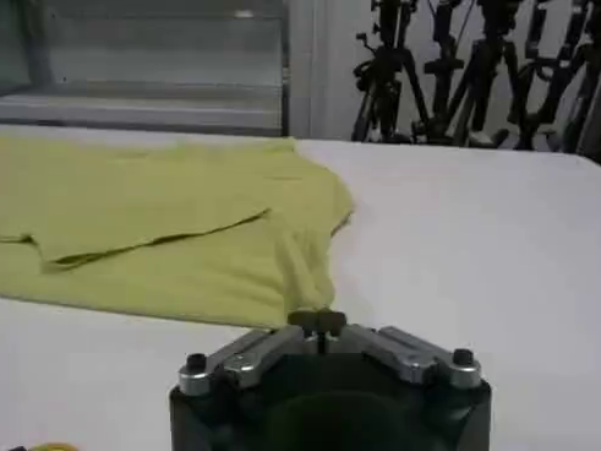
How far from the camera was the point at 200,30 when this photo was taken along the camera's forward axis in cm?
129.9

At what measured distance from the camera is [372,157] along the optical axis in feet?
1.670

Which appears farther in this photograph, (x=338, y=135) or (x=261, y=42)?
(x=338, y=135)

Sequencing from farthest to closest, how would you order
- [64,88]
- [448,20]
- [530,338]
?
[64,88], [448,20], [530,338]

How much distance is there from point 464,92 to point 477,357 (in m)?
1.059

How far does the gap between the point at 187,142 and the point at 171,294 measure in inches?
13.67

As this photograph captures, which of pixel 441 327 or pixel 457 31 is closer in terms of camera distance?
pixel 441 327

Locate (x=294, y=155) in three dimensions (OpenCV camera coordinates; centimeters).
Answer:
(-0.7, -8.8, 51.0)

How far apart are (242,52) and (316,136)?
0.387 metres

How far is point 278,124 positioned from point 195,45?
535mm

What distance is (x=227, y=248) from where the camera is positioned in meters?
0.308

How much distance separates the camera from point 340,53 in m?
1.401

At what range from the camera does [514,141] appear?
1220 mm

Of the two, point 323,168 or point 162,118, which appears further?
point 162,118

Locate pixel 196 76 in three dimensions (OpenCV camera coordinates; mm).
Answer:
(-347, -496, 1367)

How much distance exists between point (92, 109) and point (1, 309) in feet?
3.210

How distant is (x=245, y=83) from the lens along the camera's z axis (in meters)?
1.354

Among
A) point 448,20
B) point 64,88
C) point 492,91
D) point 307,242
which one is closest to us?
point 307,242

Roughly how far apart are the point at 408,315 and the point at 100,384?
167 millimetres

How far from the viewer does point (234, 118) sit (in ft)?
3.360

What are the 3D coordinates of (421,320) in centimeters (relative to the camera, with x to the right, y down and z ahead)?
(7.1, 5.6, 23.5)

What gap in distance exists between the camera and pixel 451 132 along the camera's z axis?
112.8 cm

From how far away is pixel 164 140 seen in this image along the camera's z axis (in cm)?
57.8
